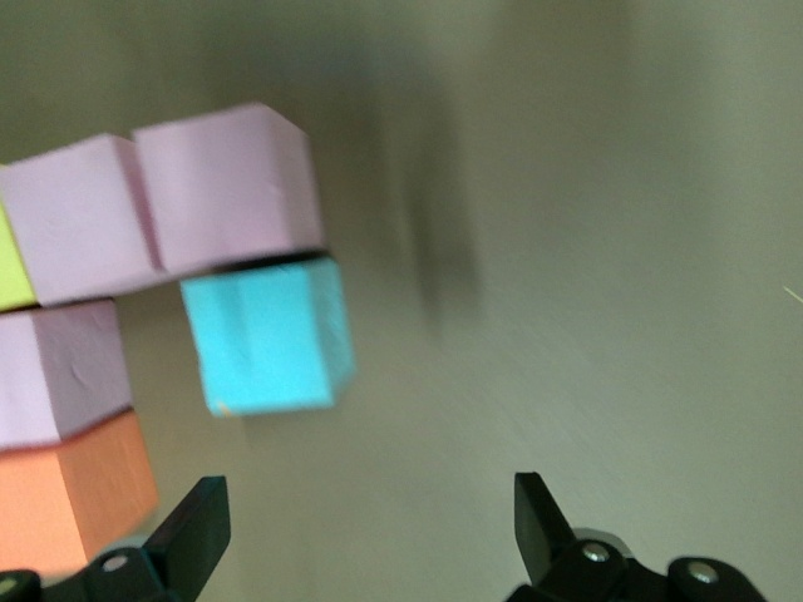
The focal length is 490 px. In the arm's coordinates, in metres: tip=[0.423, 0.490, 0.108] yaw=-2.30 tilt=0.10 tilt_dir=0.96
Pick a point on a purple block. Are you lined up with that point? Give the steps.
Purple block: pixel (77, 203)
Spot straight below the gripper: (402, 384)
Offset right in the image ≈ -0.138 m
Offset up in the image ≈ 0.098 m
Image right, in the arm's axes = (cos(yaw), sin(yaw)) = (cos(-2.30), sin(-2.30)) = (-0.666, -0.746)
Image up, in the arm's axes = (-sin(yaw), cos(yaw)) = (0.746, -0.666)
Move = offset right × image right + offset up × image up = -0.138 × (-0.666, -0.746) + 0.098 × (0.746, -0.666) = (0.165, 0.038) m
Goal = tip + move = (0.423, 0.490) + (0.165, 0.038) = (0.588, 0.528) m
Length of the move = √(0.165² + 0.038²) = 0.169 m
Lined up (within 0.02 m)? 0.169 ≥ 0.02, so no
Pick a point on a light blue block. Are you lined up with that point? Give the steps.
Light blue block: pixel (271, 335)
Spot straight below the gripper: (402, 384)
Offset right in the image ≈ -0.051 m
Offset up in the image ≈ 0.039 m
Image right, in the arm's axes = (cos(yaw), sin(yaw)) = (cos(-2.30), sin(-2.30)) = (-0.666, -0.746)
Image up, in the arm's axes = (-sin(yaw), cos(yaw)) = (0.746, -0.666)
Move = offset right × image right + offset up × image up = -0.051 × (-0.666, -0.746) + 0.039 × (0.746, -0.666) = (0.063, 0.012) m
Goal = tip + move = (0.423, 0.490) + (0.063, 0.012) = (0.486, 0.502) m
Length of the move = √(0.063² + 0.012²) = 0.064 m
Lined up (within 0.02 m)? 0.064 ≥ 0.02, so no
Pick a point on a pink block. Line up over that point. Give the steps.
Pink block: pixel (63, 363)
Spot straight below the gripper: (402, 384)
Offset right in the image ≈ -0.166 m
Offset up in the image ≈ 0.022 m
Image right, in the arm's axes = (cos(yaw), sin(yaw)) = (cos(-2.30), sin(-2.30)) = (-0.666, -0.746)
Image up, in the arm's axes = (-sin(yaw), cos(yaw)) = (0.746, -0.666)
Move = offset right × image right + offset up × image up = -0.166 × (-0.666, -0.746) + 0.022 × (0.746, -0.666) = (0.127, 0.109) m
Goal = tip + move = (0.423, 0.490) + (0.127, 0.109) = (0.550, 0.599) m
Length of the move = √(0.127² + 0.109²) = 0.167 m
Already lined up (within 0.02 m)? 0.167 ≥ 0.02, so no
